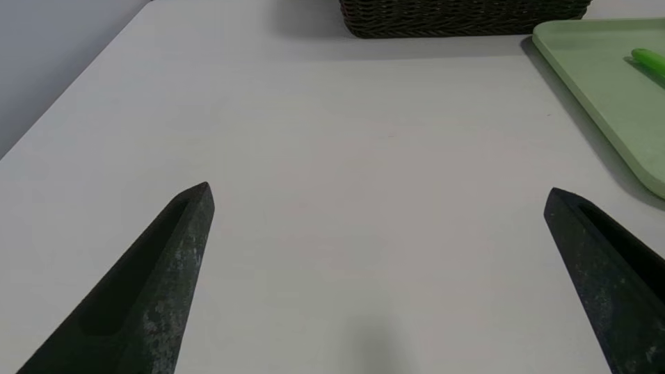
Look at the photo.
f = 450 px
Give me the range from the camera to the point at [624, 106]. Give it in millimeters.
approximately 331 millimeters
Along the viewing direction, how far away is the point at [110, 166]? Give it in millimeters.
approximately 307 millimeters
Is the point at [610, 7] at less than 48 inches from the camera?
yep
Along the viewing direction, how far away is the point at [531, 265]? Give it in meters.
approximately 0.22 meters
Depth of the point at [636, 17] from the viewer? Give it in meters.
approximately 0.47 meters
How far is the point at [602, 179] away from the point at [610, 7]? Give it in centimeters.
approximately 33 centimeters
